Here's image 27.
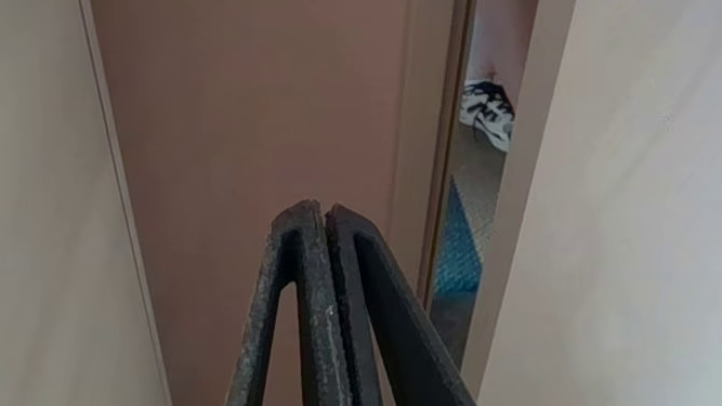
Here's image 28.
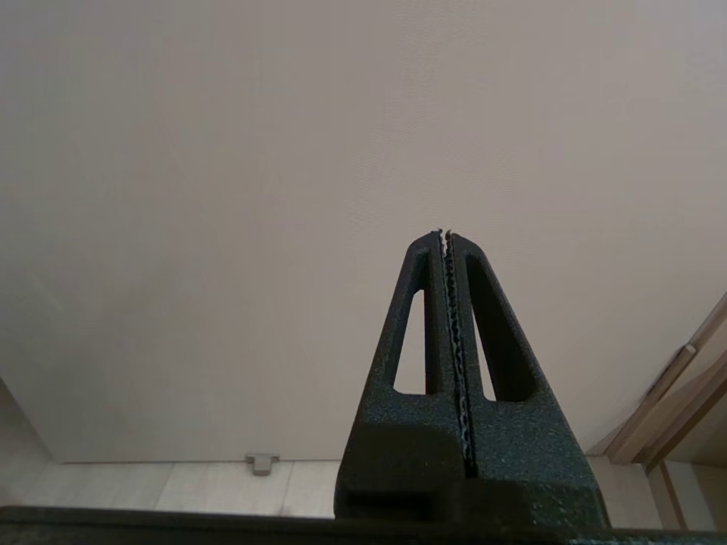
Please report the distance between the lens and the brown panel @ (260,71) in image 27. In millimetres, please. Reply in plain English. Somewhere near 589 mm.
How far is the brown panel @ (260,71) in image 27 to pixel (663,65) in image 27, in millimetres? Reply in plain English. My estimate is 298 mm.
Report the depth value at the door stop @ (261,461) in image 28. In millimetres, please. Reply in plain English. Approximately 827 mm.
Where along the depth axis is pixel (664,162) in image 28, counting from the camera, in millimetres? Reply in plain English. About 467 mm from the camera.
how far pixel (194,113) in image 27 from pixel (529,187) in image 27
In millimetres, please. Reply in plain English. About 286 mm apart.
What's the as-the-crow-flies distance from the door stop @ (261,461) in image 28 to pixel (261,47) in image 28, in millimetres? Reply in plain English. Around 653 mm, point to point.
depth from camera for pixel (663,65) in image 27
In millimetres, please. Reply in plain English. Its depth is about 536 mm.
